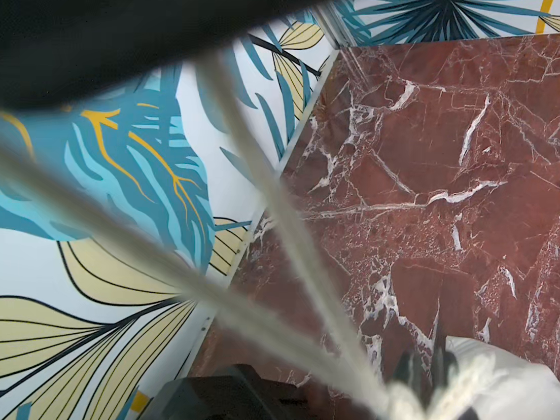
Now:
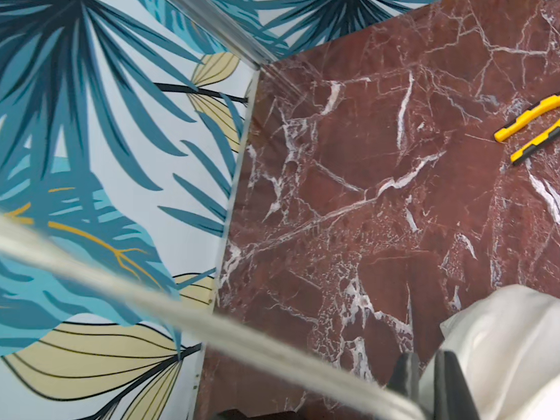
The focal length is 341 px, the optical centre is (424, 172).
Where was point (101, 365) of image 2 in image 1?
[133, 279]
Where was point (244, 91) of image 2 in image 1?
[319, 64]
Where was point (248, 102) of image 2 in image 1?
[320, 76]
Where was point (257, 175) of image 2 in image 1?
[314, 146]
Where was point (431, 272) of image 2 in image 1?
[466, 295]
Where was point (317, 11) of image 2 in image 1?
[409, 12]
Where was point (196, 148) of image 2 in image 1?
[265, 105]
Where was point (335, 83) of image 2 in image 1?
[409, 84]
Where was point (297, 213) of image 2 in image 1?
[344, 195]
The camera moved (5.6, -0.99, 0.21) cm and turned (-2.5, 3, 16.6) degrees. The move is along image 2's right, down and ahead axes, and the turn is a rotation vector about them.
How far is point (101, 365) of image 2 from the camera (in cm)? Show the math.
Same point in image 1: (133, 279)
Lens distortion: small, but non-square pixels can throw off triangulation
Depth: about 43.2 cm
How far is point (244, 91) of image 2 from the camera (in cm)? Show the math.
Same point in image 1: (319, 64)
Lens distortion: small, but non-square pixels can throw off triangulation
Depth: about 72.3 cm
